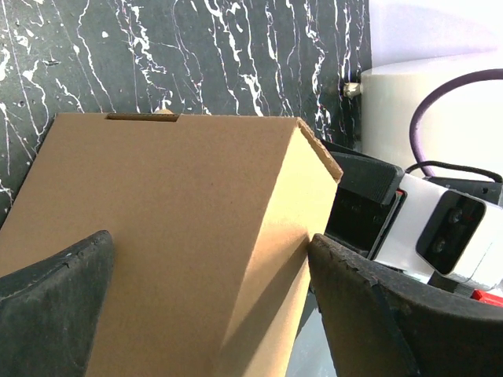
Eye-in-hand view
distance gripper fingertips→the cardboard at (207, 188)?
1.1 in.
